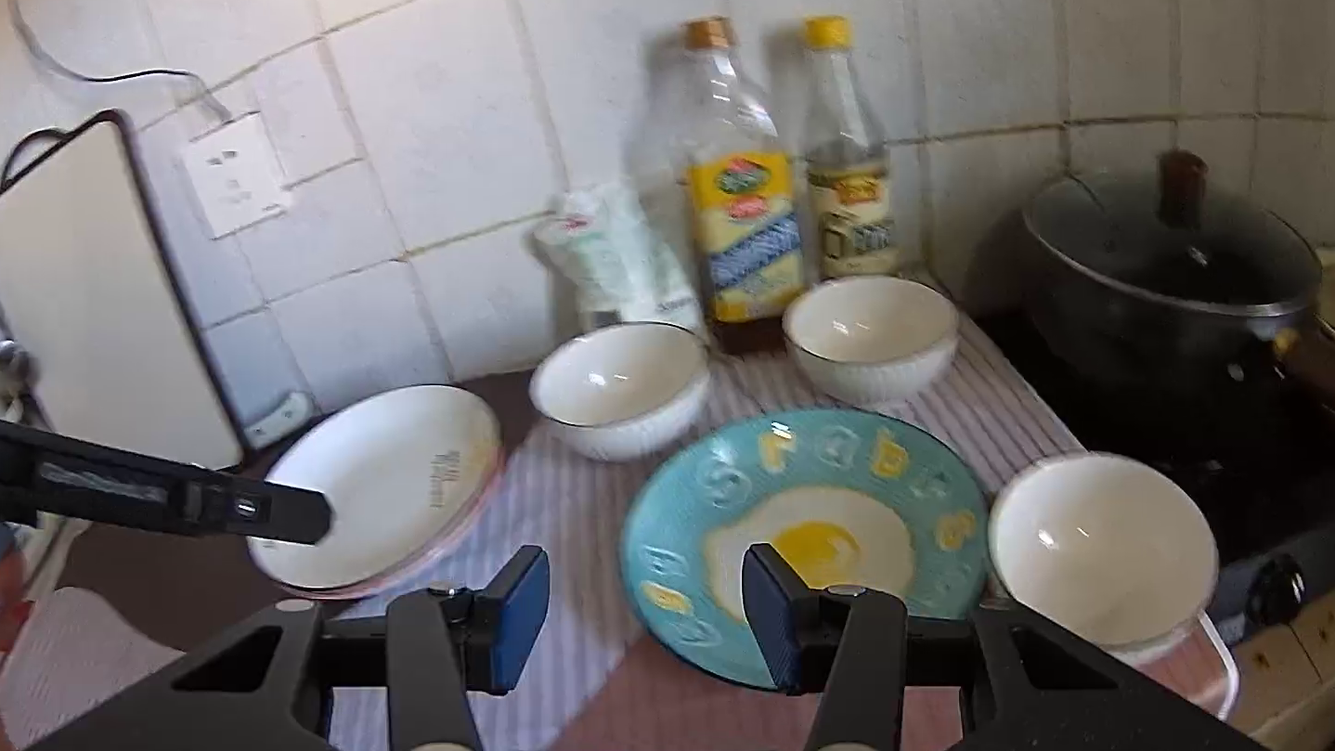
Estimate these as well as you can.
is the whole yellow-labelled oil bottle at (747, 239) over 35 mm wide Answer: yes
